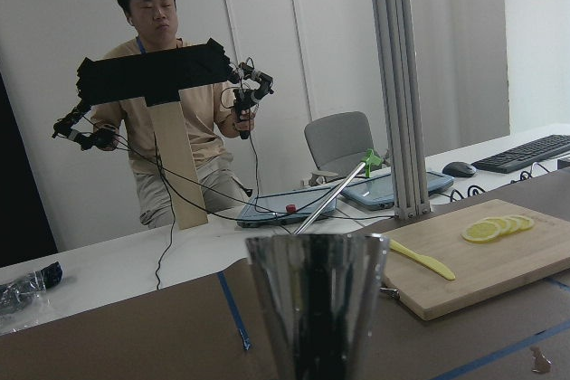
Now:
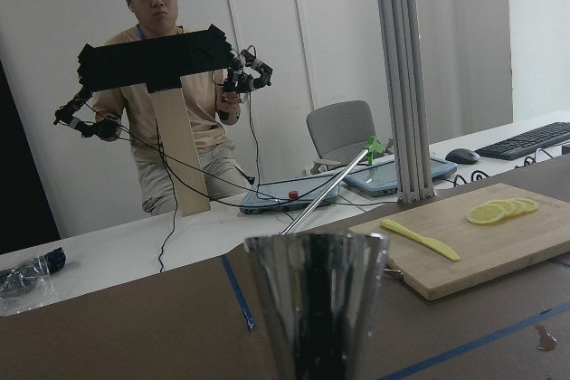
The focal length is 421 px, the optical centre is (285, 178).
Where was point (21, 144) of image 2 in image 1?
[19, 156]
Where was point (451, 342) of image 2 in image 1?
[446, 364]
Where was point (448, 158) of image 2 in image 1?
[445, 171]
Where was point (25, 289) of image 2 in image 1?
[21, 305]
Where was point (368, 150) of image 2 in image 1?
[366, 163]
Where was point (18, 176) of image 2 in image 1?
[16, 188]
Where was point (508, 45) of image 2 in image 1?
[504, 58]
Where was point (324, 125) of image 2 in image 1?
[322, 136]
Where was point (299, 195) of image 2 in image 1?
[297, 209]
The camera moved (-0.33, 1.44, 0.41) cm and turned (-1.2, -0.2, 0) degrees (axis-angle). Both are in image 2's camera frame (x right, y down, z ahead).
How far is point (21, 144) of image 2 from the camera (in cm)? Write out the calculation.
Same point in image 1: (19, 156)
Lens distortion: small
With the camera's turn undone = (19, 156) rotated by (1.2, 0.2, 0) degrees = (21, 147)
Parallax in y = 147 − 144 = 3 px, too small to triangulate
Depth by eye ≈ 220.6 cm
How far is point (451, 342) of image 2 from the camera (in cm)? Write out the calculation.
Same point in image 1: (446, 364)
Lens distortion: small
With the camera's turn undone = (446, 364) rotated by (1.2, 0.2, 0) degrees = (446, 354)
Parallax in y = 354 − 342 = 12 px
Pixels from centre = 354 − 178 = 176 px
Depth = (focal length × move down − pixels from centre × move ahead) ÷ parallax = (421 × 1.44 − 176 × 0.41) ÷ 12 = (606.24 − 72.16) ÷ 12 = 534.08 ÷ 12 = 44.5 cm
